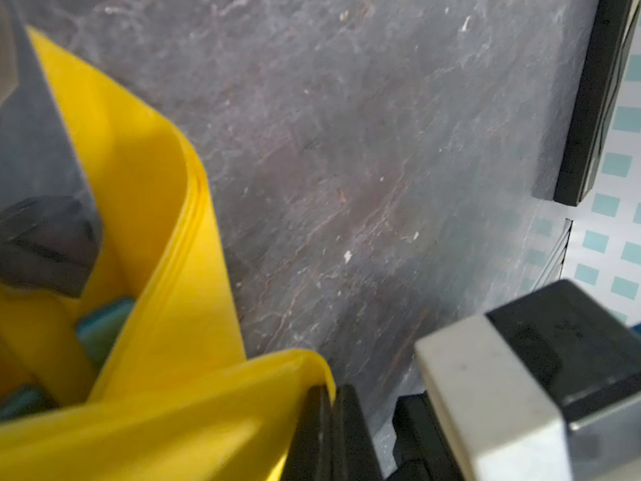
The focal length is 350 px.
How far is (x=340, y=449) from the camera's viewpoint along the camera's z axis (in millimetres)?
75

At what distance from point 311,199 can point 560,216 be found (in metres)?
0.473

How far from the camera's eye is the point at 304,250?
120mm

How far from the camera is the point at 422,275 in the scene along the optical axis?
0.638 feet

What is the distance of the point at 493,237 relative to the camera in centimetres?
27.1

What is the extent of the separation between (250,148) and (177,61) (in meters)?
0.026

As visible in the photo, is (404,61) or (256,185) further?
(404,61)

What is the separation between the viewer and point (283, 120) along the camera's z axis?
97mm

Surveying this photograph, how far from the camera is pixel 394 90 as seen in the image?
0.129 m

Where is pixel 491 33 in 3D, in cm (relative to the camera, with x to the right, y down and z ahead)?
(8.9, -10.1, 17.3)

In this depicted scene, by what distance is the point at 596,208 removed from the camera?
1.695 feet

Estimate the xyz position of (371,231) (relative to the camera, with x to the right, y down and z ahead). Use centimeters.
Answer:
(2.1, -0.4, 14.6)

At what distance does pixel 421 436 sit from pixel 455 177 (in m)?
0.118

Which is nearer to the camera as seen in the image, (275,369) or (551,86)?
(275,369)

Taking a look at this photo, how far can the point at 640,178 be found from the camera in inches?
18.22

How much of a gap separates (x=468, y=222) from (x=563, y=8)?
0.582ft

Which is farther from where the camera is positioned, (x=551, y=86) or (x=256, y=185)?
(x=551, y=86)

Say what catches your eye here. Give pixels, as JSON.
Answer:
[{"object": "utensils", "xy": [105, 324]}]
